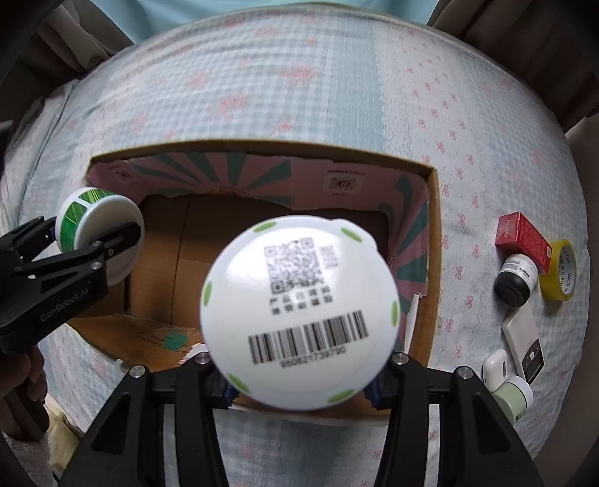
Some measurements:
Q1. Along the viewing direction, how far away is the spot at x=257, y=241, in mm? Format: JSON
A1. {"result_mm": 75}

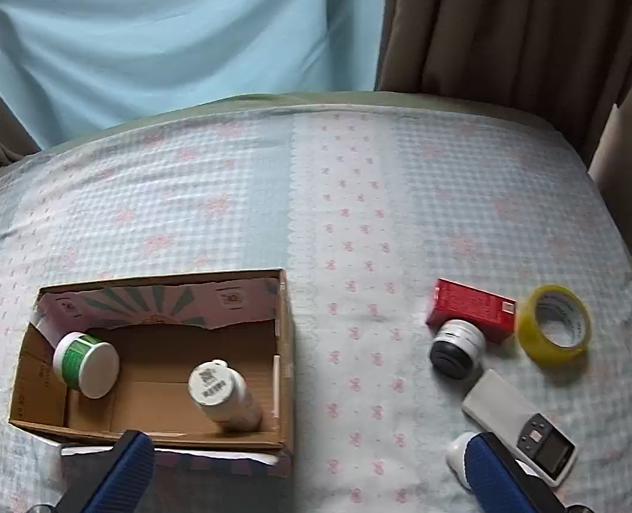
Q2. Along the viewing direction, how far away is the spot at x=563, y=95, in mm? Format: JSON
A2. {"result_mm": 626}

